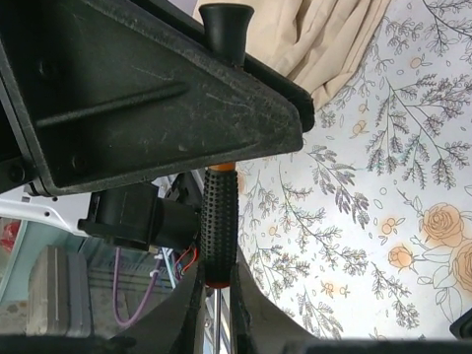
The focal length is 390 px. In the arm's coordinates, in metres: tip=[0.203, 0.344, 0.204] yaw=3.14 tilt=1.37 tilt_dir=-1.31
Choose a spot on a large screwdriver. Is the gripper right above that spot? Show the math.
Large screwdriver: pixel (227, 21)
Spot straight below the gripper: (447, 311)
Error right in the image ~ 0.055 m (as if seen from straight overhead; perspective puts the point's pixel left of the landing spot)
Error up in the image ~ 0.052 m
Image right, in the arm's axes = (cos(yaw), sin(yaw)) = (cos(3.14), sin(3.14)) = (-1.000, 0.002)
Image up, in the arm's axes = (-sin(yaw), cos(yaw)) = (-0.002, -1.000)
Move = error right * image right + error up * image up = 0.055 * (-1.000, 0.002) + 0.052 * (-0.002, -1.000) = (-0.055, -0.052) m
Goal = tip + move = (0.203, 0.344) + (-0.055, -0.052) = (0.148, 0.292) m
Distance to move = sqrt((-0.055)**2 + (-0.052)**2) = 0.076 m
Lined up (within 0.02 m)? 0.076 >= 0.02, so no
